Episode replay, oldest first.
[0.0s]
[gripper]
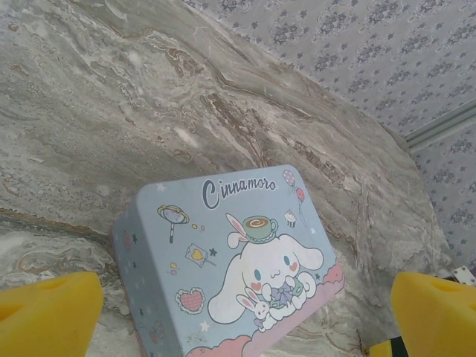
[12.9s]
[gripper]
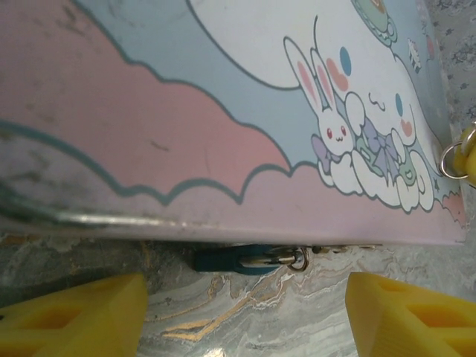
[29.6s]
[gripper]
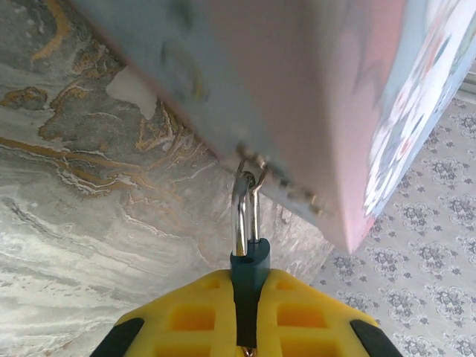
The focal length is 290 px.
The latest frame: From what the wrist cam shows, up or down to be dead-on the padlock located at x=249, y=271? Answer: up
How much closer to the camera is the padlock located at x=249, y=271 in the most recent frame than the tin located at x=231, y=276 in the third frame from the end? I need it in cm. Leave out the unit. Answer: 12.5
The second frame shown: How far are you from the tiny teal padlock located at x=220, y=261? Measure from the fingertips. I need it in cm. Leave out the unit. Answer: 1.7
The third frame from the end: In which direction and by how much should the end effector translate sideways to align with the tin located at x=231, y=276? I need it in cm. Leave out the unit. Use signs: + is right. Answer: -0.9
